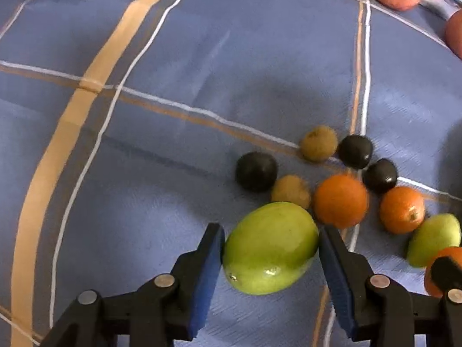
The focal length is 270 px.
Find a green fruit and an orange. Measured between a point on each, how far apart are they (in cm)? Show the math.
Green fruit: at (272, 247), depth ≈ 10.3 cm
Orange: at (342, 202), depth ≈ 15.9 cm
Gap in the image plane ≈ 4.5 cm
Depth gap = 15.9 - 10.3 = 5.6 cm
Distance = sqrt(gap in the image plane^2 + depth gap^2) = sqrt(4.5^2 + 5.6^2) = 7.2 cm
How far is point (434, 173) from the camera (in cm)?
21.4
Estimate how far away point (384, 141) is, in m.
0.213
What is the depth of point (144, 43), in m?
0.201
